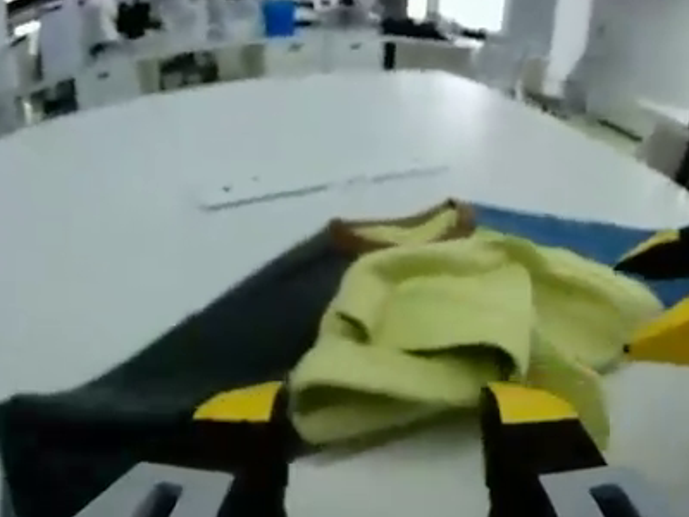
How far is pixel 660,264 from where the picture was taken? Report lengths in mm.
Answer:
Approximately 141 mm.
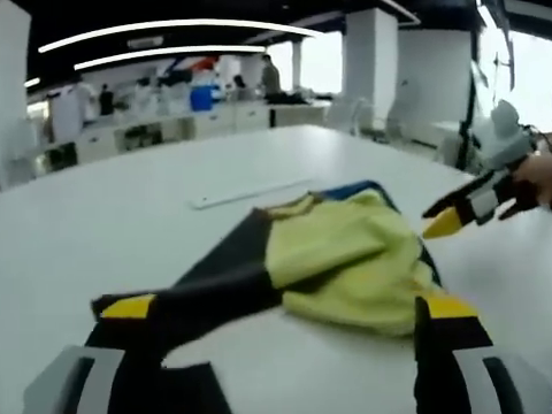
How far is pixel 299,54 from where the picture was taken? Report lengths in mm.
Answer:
Approximately 5471 mm.
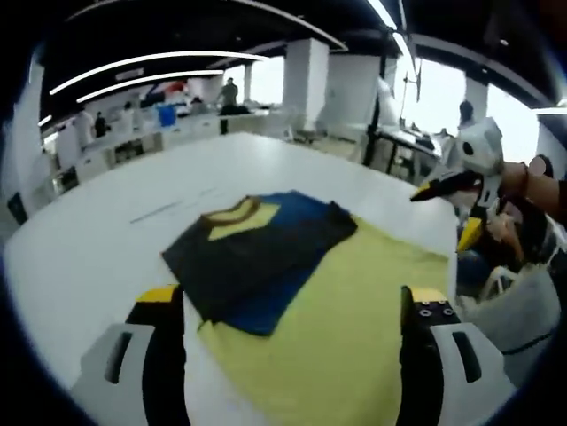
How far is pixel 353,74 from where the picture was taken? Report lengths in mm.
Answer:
Approximately 3662 mm.
